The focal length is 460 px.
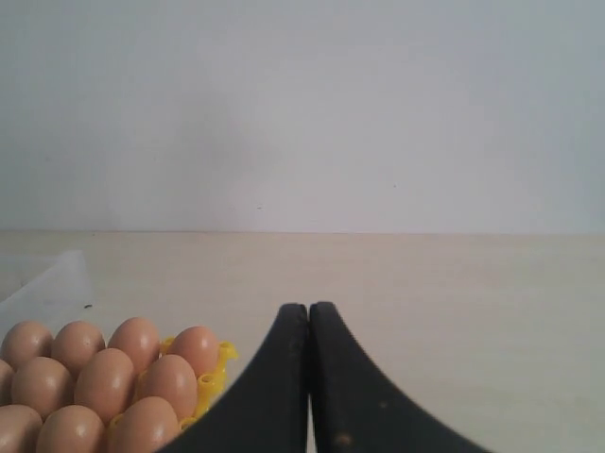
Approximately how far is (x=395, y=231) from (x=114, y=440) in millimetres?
511

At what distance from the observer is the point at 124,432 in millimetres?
299

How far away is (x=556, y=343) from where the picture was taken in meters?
0.480

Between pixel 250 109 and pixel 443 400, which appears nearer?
pixel 443 400

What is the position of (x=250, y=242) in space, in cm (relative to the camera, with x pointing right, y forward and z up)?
(-7.8, 71.2, -5.2)

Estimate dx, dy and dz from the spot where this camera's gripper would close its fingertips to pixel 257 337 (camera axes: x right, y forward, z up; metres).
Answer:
(-0.048, 0.378, -0.104)

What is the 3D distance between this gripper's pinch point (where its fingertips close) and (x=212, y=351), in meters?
0.299

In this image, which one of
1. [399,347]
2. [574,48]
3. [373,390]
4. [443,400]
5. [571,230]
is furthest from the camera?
[571,230]

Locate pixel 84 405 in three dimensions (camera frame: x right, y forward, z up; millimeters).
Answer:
(-157, 340, -143)

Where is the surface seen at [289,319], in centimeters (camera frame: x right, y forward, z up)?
(-0.3, 10.5, -2.5)

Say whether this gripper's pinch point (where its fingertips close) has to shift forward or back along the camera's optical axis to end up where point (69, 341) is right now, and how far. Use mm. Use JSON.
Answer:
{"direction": "forward", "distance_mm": 275}

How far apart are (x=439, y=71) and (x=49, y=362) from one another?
54.3 cm

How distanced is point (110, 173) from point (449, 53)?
1.694ft

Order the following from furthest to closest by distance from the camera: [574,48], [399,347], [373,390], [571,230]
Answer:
[571,230]
[574,48]
[399,347]
[373,390]

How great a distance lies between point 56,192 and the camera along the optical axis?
73.7 centimetres

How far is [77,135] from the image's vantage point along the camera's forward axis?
69.3 centimetres

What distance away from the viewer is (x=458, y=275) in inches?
23.93

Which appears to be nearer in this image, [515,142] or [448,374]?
[448,374]

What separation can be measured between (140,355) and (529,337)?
1.262 feet

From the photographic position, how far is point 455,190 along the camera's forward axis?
2.249 ft

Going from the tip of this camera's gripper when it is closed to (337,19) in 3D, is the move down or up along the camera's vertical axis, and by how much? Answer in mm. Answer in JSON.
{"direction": "up", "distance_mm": 276}

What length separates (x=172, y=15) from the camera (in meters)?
0.611

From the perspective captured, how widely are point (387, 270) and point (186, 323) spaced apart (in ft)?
0.877

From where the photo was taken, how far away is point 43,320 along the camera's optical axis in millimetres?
490

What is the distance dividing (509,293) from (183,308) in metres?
0.390

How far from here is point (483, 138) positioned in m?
0.649
